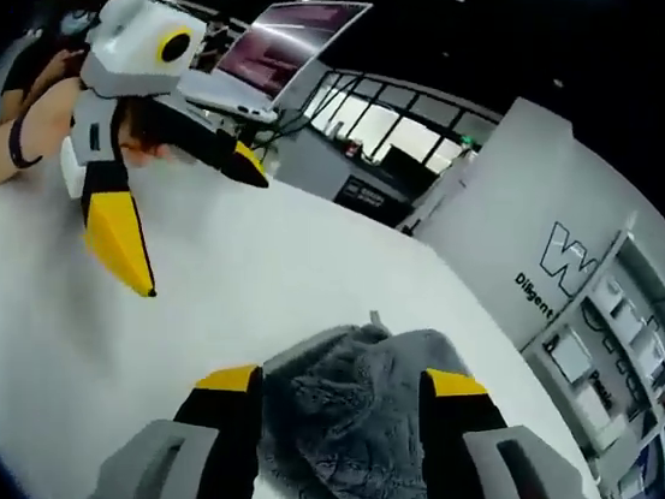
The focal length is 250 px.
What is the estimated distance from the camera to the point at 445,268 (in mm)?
861

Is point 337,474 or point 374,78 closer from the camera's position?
point 337,474

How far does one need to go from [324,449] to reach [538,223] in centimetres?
262.1

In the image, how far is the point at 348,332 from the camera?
220 mm

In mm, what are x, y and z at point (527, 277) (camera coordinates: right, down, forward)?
(1822, 246, 1851)

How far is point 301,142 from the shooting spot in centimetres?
262.9

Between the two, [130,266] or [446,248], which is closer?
[130,266]

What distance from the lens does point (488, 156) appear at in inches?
84.03

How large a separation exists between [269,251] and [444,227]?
2467 millimetres

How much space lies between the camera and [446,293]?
0.626 m

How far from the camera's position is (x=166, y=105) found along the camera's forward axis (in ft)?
0.455

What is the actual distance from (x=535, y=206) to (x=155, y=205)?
2.696 m

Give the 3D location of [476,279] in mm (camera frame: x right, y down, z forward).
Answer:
(1415, 288, 2191)

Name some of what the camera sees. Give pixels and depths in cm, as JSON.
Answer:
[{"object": "towel", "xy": [345, 437], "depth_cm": 10.0}, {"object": "raised laptop screen", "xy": [285, 53], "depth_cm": 31.6}]

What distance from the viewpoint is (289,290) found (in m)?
0.274

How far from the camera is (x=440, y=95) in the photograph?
3.244 meters

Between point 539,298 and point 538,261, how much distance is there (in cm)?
34.9

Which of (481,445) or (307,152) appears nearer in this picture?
(481,445)
